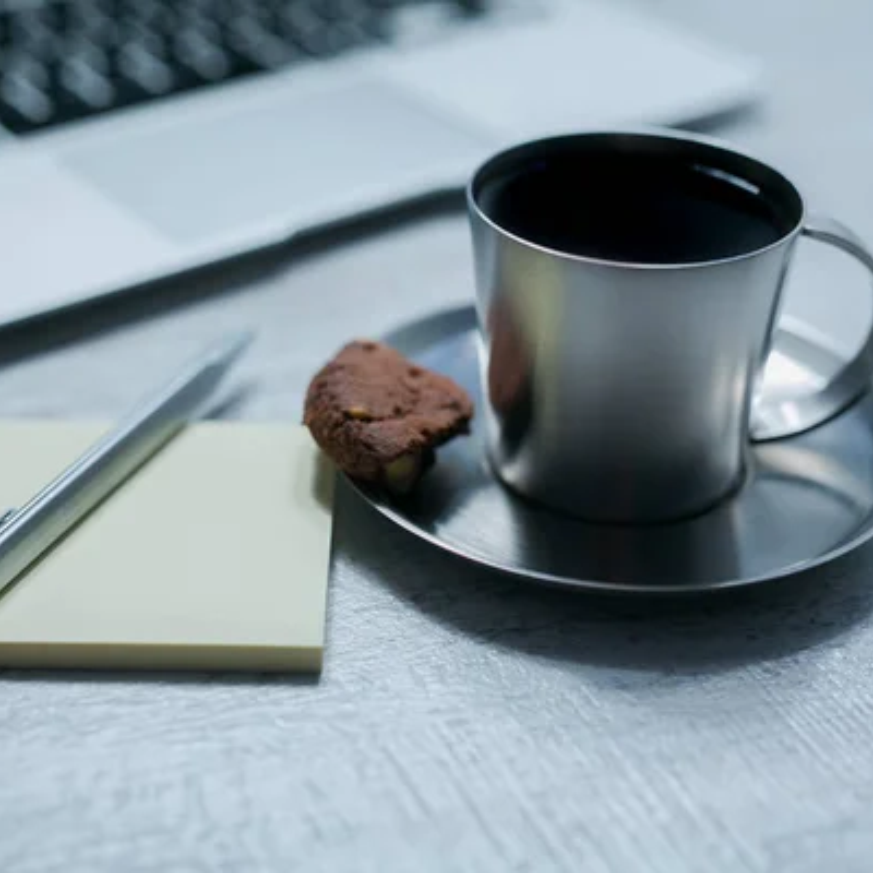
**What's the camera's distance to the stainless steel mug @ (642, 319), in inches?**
Roughly 14.7 inches.

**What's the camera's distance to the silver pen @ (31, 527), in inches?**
Roughly 15.1 inches.

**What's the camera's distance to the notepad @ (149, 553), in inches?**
Roughly 15.4 inches.

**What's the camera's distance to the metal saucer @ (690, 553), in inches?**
Roughly 15.4 inches.

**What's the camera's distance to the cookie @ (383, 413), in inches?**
Roughly 15.8 inches.

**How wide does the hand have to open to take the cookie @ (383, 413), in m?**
I'd estimate 0.032 metres.

